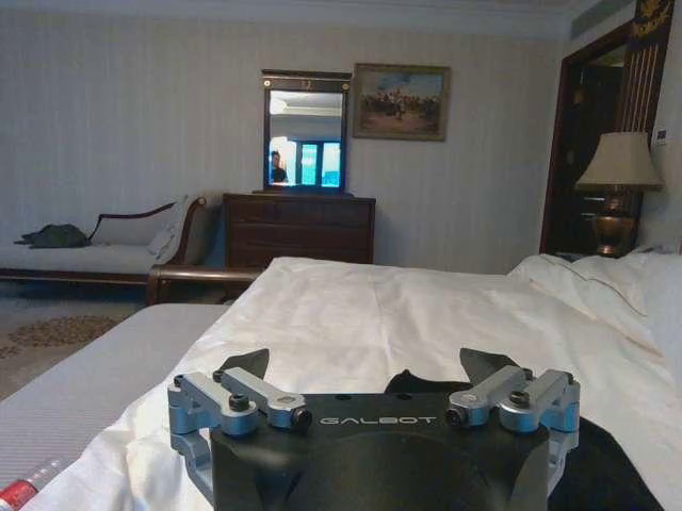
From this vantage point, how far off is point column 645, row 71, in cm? 252.3 centimetres
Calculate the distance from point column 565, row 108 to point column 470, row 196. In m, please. 1.027 metres
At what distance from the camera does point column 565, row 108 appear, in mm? 3440 millimetres
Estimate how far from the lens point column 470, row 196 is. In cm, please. 368.4 centimetres
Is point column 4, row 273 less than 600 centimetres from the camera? yep
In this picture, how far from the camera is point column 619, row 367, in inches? 31.1 inches
